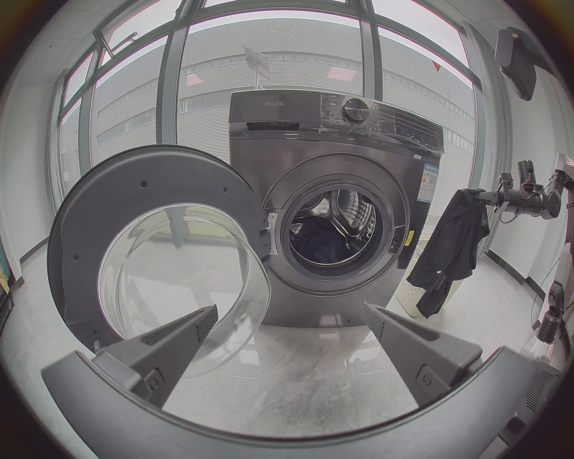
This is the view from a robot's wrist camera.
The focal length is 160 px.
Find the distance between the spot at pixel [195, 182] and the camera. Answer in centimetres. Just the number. 20.7
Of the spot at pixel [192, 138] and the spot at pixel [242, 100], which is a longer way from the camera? spot at pixel [192, 138]
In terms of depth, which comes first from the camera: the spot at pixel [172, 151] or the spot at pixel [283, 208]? spot at pixel [172, 151]
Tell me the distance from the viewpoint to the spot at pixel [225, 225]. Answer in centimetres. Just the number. 25.8
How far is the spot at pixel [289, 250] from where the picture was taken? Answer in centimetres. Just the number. 45.7
